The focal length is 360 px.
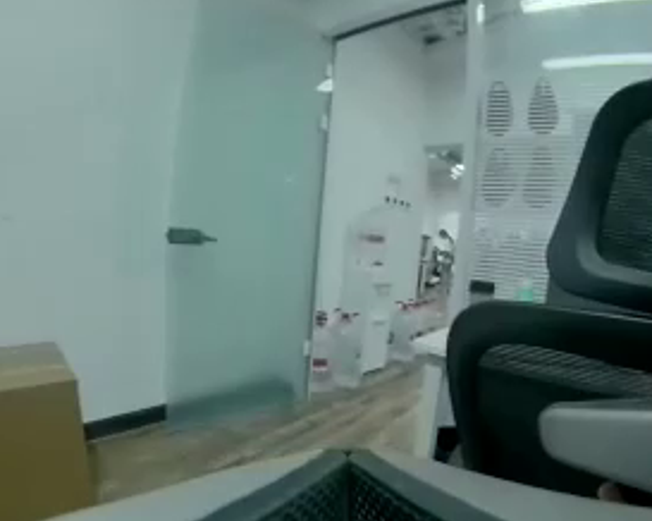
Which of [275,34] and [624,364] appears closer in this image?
[624,364]

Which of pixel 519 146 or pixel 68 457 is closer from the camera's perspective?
pixel 68 457

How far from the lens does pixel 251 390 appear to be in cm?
198.6

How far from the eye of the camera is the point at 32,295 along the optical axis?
128.3 cm

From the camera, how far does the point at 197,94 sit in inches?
66.12

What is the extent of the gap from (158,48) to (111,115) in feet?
1.359

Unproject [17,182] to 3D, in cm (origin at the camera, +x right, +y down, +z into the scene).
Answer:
(-124.2, -32.0, 120.2)

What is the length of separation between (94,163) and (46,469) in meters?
1.219

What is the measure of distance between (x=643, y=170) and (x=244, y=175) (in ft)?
6.010

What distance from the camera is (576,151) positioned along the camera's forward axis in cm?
130.4

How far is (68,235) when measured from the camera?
4.498 ft

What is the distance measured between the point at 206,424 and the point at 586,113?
7.817 feet

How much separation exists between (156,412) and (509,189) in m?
2.040

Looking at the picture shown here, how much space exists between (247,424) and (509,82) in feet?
7.221

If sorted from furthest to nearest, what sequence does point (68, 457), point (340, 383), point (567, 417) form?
point (340, 383) → point (68, 457) → point (567, 417)

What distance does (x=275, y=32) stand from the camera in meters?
1.916

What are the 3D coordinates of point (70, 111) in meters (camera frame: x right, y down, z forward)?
(-1.090, -0.641, 1.312)

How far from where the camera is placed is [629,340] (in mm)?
225

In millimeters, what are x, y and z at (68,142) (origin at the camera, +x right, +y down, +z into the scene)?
(-1094, -506, 1325)

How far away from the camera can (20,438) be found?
0.890 meters

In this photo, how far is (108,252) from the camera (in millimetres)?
1496

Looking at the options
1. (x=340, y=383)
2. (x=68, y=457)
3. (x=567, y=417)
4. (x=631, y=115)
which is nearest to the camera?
(x=567, y=417)

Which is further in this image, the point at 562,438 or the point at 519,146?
the point at 519,146
